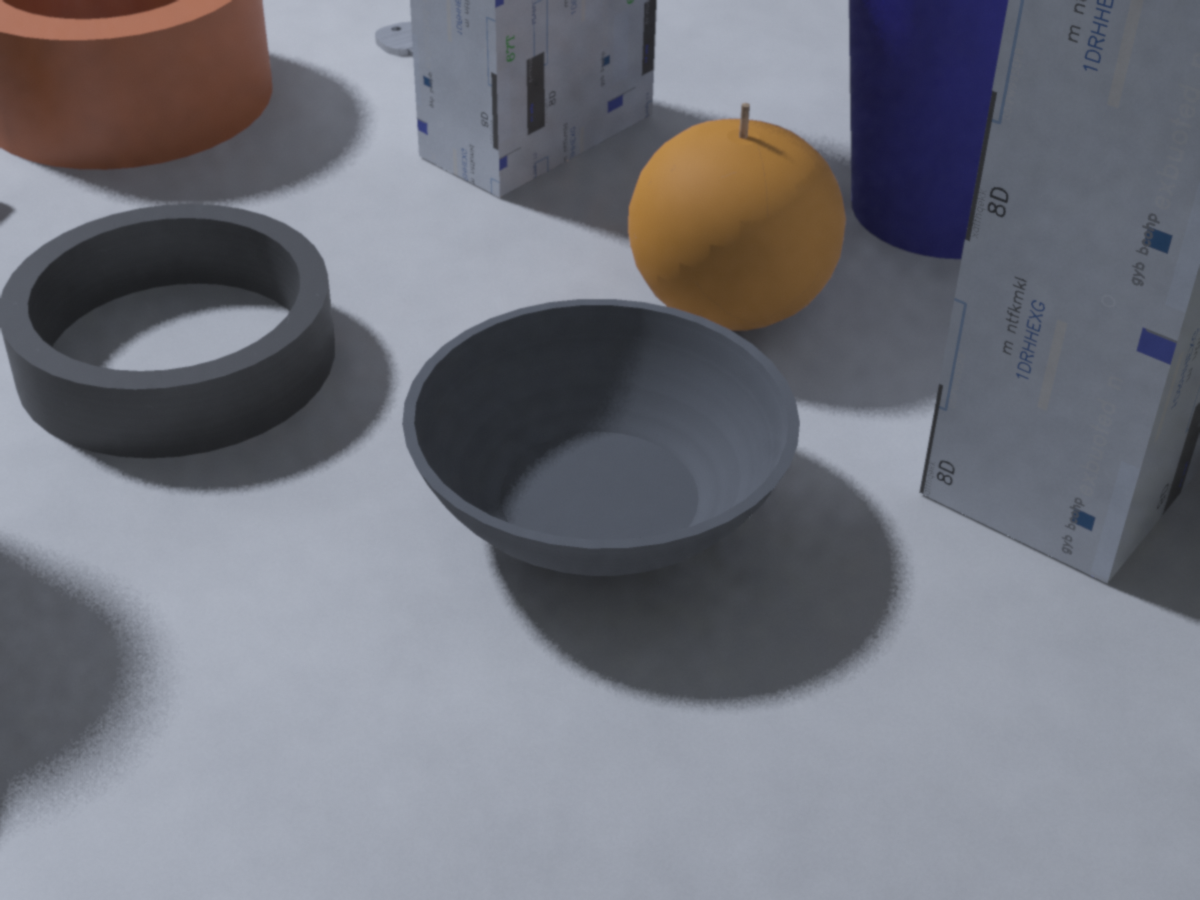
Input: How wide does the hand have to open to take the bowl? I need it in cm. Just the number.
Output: 9.8
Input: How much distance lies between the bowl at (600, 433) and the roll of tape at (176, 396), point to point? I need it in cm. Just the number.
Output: 11.5
